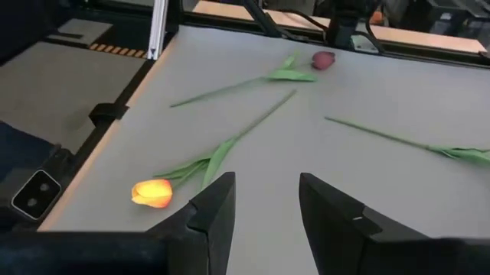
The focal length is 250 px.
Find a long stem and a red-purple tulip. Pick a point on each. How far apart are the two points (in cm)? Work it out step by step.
Long stem: at (413, 143), depth: about 38.1 cm
Red-purple tulip: at (324, 59), depth: about 47.4 cm
Offset in the image plane: about 19.3 cm
Depth offset = 47.4 - 38.1 = 9.3 cm
Straight-line distance = sqrt(offset in the image plane^2 + depth offset^2) = sqrt(19.3^2 + 9.3^2) = 21.4 cm
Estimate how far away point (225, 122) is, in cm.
38.3
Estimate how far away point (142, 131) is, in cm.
35.9
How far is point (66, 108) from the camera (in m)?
1.445
